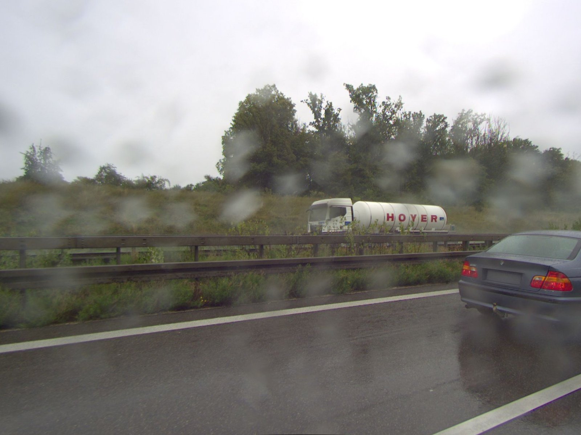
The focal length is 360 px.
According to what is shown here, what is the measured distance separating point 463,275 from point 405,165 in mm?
78586

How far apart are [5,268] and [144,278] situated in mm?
2455

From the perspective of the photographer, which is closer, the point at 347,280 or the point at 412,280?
the point at 347,280

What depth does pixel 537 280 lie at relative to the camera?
418 centimetres

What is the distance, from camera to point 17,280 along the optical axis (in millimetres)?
5341

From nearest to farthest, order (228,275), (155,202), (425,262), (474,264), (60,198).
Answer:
(474,264)
(228,275)
(425,262)
(60,198)
(155,202)

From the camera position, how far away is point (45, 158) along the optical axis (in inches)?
2189

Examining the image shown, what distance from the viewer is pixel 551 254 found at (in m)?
4.13

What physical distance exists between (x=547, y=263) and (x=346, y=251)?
4484mm

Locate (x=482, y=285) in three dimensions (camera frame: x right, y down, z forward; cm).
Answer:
(256, 87, 465)

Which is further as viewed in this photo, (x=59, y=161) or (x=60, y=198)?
(x=59, y=161)

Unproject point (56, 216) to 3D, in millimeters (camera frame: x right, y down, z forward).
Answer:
(-17658, -69, 27817)

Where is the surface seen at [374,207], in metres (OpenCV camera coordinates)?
(6.11, -0.69, 25.62)

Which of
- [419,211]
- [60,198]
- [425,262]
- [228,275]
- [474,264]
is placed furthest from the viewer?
[60,198]

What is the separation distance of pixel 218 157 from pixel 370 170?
1087 inches

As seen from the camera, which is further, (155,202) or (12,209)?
(155,202)

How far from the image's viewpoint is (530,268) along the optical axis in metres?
4.29

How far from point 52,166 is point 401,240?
60.8 m

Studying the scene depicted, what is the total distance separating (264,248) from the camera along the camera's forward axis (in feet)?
25.2

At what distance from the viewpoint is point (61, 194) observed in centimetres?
3096

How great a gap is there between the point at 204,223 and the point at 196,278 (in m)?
25.2

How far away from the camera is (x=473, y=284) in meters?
4.78

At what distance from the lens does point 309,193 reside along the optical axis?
47480mm
